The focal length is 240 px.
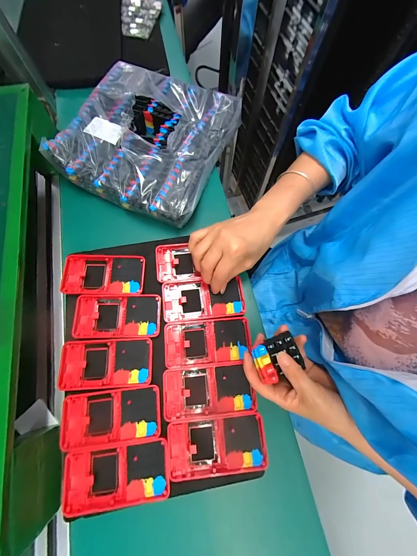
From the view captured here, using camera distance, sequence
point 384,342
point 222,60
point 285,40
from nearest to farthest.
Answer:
point 384,342 → point 285,40 → point 222,60

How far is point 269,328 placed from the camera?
16.92 inches

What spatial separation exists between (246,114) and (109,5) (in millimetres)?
470

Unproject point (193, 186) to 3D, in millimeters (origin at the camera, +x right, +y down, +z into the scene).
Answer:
(-26, -155, 390)

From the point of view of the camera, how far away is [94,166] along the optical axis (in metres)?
0.38

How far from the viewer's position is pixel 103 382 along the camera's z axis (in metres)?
0.33

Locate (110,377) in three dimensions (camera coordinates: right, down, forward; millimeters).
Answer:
(-135, 135, 329)

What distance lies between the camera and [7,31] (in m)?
0.35

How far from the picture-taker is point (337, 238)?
1.127 ft

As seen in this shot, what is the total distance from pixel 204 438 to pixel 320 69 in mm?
681

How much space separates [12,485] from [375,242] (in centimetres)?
42.9

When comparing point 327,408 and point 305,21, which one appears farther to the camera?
point 305,21

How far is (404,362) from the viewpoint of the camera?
0.21 metres

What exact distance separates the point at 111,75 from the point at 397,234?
0.58m

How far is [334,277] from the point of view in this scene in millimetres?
268

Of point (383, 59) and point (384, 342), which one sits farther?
point (383, 59)

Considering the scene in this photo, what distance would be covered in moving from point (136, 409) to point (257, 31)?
897 millimetres

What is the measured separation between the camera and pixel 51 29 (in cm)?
54.7

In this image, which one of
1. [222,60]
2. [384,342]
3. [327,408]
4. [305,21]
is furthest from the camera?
[222,60]

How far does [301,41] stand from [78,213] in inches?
22.88

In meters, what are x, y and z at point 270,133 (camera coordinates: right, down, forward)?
(0.183, -0.431, 0.685)

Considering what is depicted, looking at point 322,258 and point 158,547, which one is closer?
point 322,258

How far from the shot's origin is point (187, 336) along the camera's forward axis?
0.36m
